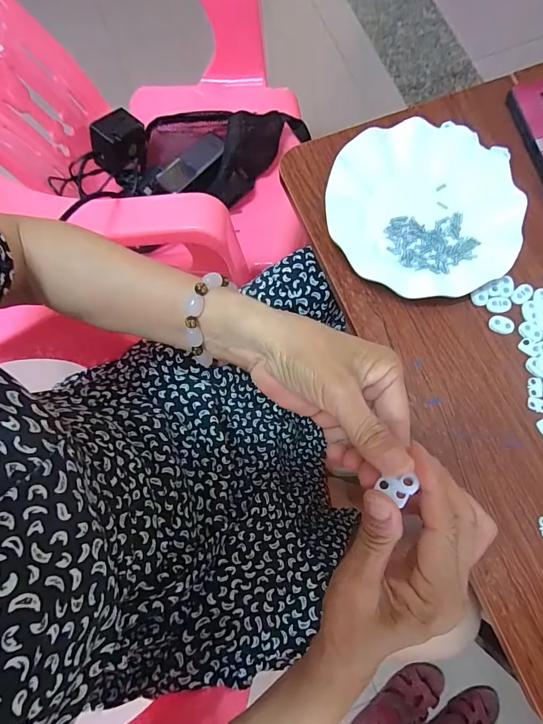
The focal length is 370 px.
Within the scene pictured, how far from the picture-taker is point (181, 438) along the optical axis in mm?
433

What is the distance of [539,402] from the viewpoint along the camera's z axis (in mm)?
319

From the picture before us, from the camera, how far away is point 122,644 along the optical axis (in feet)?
0.97

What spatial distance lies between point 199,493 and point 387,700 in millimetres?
646

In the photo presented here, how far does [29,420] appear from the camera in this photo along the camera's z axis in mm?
234

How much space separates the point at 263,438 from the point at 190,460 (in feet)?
0.37

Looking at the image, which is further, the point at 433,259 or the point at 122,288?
the point at 433,259

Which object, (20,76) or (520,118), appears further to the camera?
(20,76)

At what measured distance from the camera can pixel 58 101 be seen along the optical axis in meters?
0.63

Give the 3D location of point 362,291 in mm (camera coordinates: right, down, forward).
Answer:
(90, -65, 363)

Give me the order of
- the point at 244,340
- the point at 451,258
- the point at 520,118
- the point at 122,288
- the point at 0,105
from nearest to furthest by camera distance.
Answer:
the point at 244,340 → the point at 122,288 → the point at 451,258 → the point at 520,118 → the point at 0,105

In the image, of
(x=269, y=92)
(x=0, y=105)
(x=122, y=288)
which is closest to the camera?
(x=122, y=288)

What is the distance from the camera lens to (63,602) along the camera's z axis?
199 millimetres

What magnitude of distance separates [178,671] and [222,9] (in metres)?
0.99

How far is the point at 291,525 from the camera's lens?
1.437 feet

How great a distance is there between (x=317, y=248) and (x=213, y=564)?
1.169ft

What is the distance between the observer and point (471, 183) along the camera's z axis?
38.0 centimetres

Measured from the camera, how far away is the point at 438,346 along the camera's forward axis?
34.2 centimetres

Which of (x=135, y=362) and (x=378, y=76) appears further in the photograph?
(x=378, y=76)

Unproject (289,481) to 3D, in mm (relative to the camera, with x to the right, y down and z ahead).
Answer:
(28, 177, 516)

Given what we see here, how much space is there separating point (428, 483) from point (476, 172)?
0.34 m

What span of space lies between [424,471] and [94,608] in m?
0.22

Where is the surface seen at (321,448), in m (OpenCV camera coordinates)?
(0.084, 0.147, 0.588)
